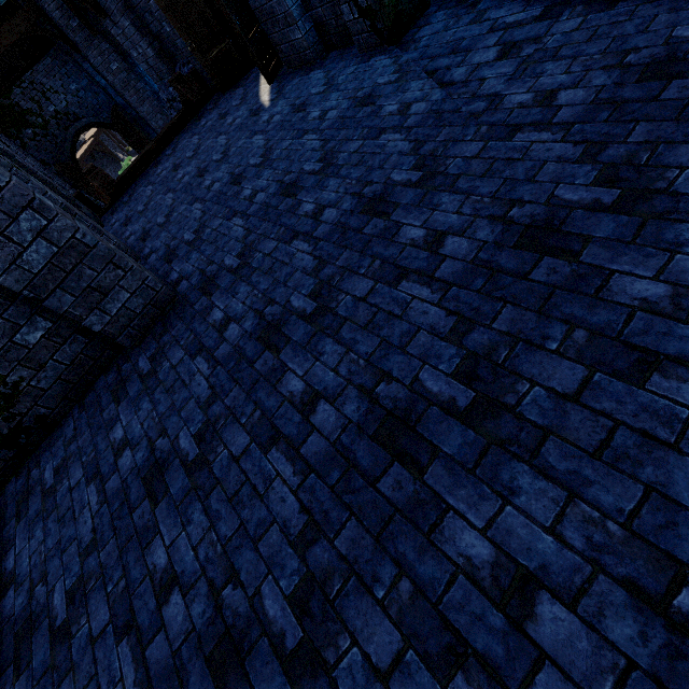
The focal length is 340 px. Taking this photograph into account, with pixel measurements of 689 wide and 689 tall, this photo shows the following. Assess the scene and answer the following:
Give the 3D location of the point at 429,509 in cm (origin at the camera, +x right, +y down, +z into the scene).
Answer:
(42, 82, 171)

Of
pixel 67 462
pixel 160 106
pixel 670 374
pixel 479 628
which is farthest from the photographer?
pixel 160 106

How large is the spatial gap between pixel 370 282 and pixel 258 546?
6.37 ft

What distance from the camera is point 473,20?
4.00 m

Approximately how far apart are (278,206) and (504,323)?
309 centimetres

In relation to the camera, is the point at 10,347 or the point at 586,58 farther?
the point at 10,347

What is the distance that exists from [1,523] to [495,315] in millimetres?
5248

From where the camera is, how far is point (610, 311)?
174 centimetres

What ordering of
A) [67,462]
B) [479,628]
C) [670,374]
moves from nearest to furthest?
[479,628]
[670,374]
[67,462]

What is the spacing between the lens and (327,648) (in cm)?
163

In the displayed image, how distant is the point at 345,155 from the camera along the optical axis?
3875 millimetres

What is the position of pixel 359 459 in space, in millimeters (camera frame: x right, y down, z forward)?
(85, 673, 2021)

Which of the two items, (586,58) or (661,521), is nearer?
(661,521)

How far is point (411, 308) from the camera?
7.77 feet

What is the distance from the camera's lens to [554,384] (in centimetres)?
170

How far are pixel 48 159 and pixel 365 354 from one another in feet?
69.3

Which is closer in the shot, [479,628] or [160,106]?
[479,628]

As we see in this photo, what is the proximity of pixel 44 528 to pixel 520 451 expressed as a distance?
417 cm

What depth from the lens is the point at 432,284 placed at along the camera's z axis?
238 cm

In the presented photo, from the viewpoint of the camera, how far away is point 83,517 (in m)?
3.03

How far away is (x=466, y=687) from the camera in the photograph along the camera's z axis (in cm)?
134

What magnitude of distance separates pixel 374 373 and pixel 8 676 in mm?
3532

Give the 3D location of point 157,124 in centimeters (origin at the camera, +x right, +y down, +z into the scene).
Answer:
(-827, -975, 1525)
